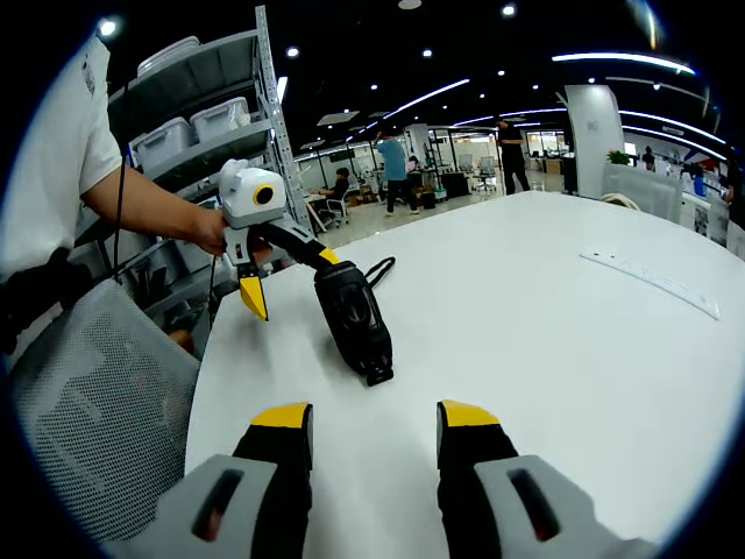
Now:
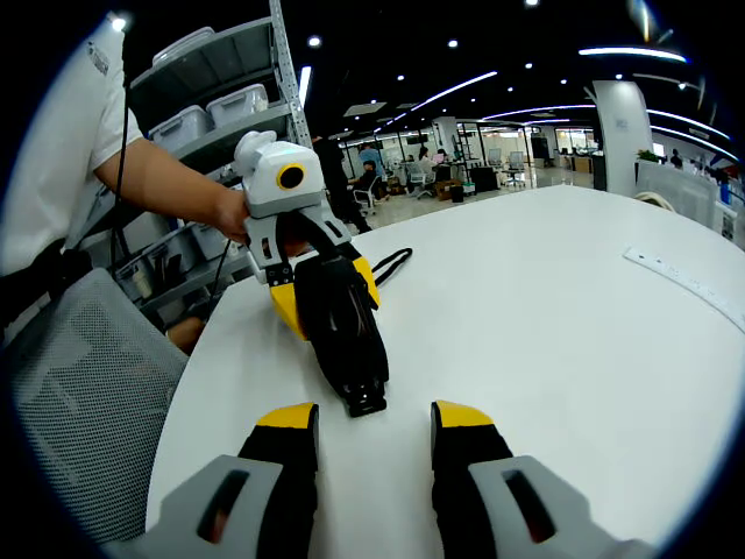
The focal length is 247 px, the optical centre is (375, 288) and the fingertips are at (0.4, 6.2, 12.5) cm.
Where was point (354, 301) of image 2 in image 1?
[367, 298]
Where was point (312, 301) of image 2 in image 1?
[332, 302]
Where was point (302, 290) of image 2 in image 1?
[322, 290]
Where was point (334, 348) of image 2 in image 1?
[353, 339]
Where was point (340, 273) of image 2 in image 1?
[354, 280]
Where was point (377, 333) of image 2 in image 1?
[384, 326]
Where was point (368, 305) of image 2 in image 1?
[375, 303]
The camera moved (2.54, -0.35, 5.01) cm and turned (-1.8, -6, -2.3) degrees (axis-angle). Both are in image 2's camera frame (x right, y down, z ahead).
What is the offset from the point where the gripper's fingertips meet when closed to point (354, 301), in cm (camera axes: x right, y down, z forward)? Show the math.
In image 1: (367, 298)
Lens distortion: small
With the camera's turn undone = (367, 298) rotated by (1.8, 6, 2.3) degrees = (393, 290)
Disparity in x = 393 - 354 = 39 px
Pixels from centre = 393 - 375 = 18 px
Depth = (focal length * move right - pixels from centre * move ahead) / disparity = (247 * 2.54 - 18 * 5.01) / 39 = (627.38 - 90.18) / 39 = 537.2 / 39 = 13.8 cm
Right of the camera = (x - centre x) * depth / focal length = (354 - 375) * 13.8 / 247 = -1.2 cm
Down from the camera = (y - centre y) * depth / focal length = (301 - 288) * 13.8 / 247 = 0.7 cm
From the fingertips = (right, down, depth) - fingertips = (-1.2, 0.7, 13.8) - (0.4, 6.2, 12.5) = (-1.6, -5.5, 1.3) cm
Between the fingers? no
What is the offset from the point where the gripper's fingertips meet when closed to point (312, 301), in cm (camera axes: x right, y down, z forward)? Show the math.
In image 1: (332, 302)
Lens distortion: small
With the camera's turn undone = (332, 302) rotated by (1.8, 6, 2.3) degrees = (358, 293)
Disparity in x = 358 - 312 = 46 px
Pixels from centre = 358 - 375 = -17 px
Depth = (focal length * move right - pixels from centre * move ahead) / disparity = (247 * 2.54 - (-17) * 5.01) / 46 = (627.38 - (-85.17)) / 46 = 712.55 / 46 = 15.5 cm
Right of the camera = (x - centre x) * depth / focal length = (312 - 375) * 15.5 / 247 = -4.0 cm
Down from the camera = (y - centre y) * depth / focal length = (301 - 288) * 15.5 / 247 = 0.8 cm
From the fingertips = (right, down, depth) - fingertips = (-4.0, 0.8, 15.5) - (0.4, 6.2, 12.5) = (-4.4, -5.4, 3.0) cm
Between the fingers? no
